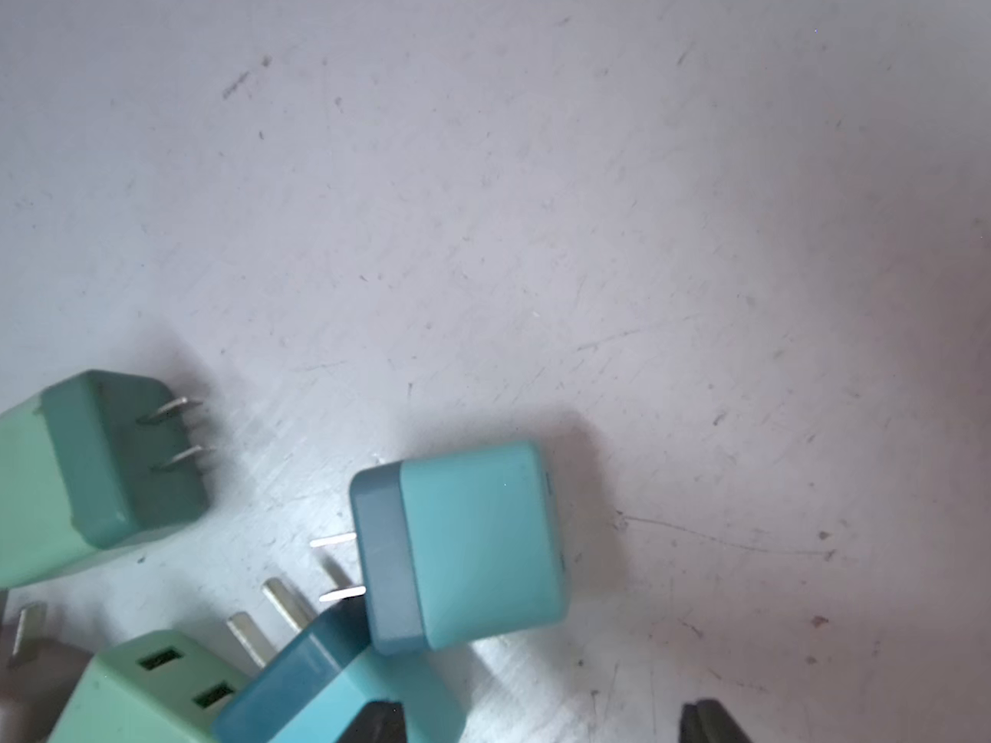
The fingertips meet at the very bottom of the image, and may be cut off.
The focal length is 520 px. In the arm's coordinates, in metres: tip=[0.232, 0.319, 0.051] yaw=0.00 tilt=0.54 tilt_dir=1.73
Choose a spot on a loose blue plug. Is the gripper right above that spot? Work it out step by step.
Loose blue plug: pixel (479, 544)
Where the gripper would land: (573, 653)
Error right in the image ≈ -0.019 m
Error up in the image ≈ 0.029 m
Image right, in the arm's axes = (cos(yaw), sin(yaw)) = (cos(0.00), sin(0.00)) = (1.000, 0.000)
Image up, in the arm's axes = (-sin(yaw), cos(yaw)) = (0.000, 1.000)
Move = error right × image right + error up × image up = -0.019 × (1.000, 0.000) + 0.029 × (0.000, 1.000) = (-0.019, 0.029) m
Target = tip + move = (0.232, 0.319) + (-0.019, 0.029) = (0.213, 0.348) m
Distance to move = √((-0.019)² + 0.029²) = 0.035 m
Lined up (within 0.02 m)? 0.035 ≥ 0.02, so no
